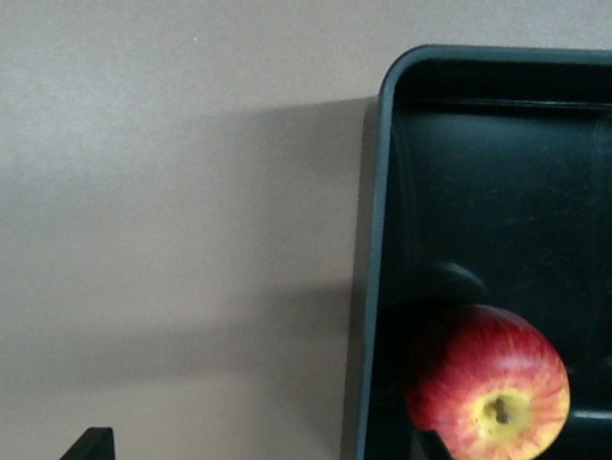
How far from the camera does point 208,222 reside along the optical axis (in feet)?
0.866

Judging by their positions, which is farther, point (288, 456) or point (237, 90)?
point (288, 456)

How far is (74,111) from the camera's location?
0.251m

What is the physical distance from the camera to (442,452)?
0.432ft

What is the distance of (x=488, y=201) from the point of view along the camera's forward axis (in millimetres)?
263

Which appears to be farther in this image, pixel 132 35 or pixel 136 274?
pixel 136 274

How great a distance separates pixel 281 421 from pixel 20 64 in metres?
0.234

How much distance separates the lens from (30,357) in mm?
278

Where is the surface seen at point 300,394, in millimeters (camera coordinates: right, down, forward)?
(-3, 95, 286)

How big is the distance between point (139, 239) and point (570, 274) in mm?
231

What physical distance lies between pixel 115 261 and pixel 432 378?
0.172 m

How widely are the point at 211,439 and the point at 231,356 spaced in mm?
56

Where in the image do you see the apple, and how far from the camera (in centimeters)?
[488, 390], 21.3 centimeters

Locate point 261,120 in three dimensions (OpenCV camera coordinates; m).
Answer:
(-0.022, -0.054, 0.254)

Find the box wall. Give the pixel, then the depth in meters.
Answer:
[367,340], 0.171 meters

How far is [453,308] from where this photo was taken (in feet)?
0.842

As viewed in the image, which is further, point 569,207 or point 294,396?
point 294,396

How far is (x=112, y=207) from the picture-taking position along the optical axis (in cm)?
26.1

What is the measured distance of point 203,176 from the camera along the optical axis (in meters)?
0.259
